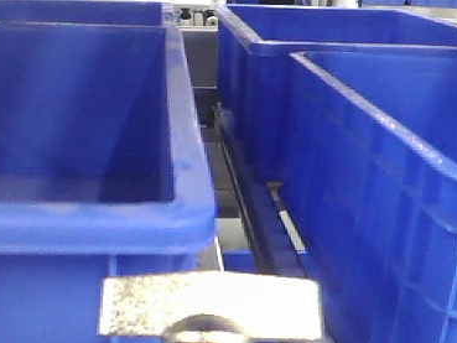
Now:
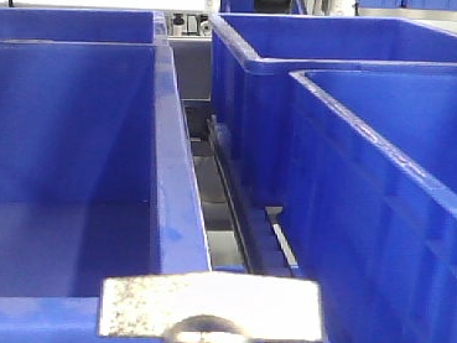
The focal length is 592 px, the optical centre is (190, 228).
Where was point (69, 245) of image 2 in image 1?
hidden
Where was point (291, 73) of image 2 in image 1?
[292, 54]
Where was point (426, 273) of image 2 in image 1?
[404, 215]
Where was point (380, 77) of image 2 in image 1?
[375, 57]
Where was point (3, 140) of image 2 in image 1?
[23, 115]
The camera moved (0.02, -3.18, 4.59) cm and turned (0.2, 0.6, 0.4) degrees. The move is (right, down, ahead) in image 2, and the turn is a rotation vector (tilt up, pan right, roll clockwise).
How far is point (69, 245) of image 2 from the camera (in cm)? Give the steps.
Match in image 1: hidden, so can't triangulate
Depth by eye ≈ 57.3 cm
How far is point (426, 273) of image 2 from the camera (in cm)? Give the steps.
Match in image 1: (404, 215)
Lens distortion: small
Corrected for the turn = (404, 215) rotated by (-0.2, -0.6, -0.4) degrees = (397, 216)
Parallax in y = 216 - 273 = -57 px
Pixels from centre = 216 - 228 = -12 px
Depth = (focal length * move down - pixels from centre * move ahead) / parallax = (592 * (-3.18) - (-12) * 4.59) / (-57) = (-1882.56 - (-55.08)) / (-57) = -1827.48 / (-57) = 32.1 cm
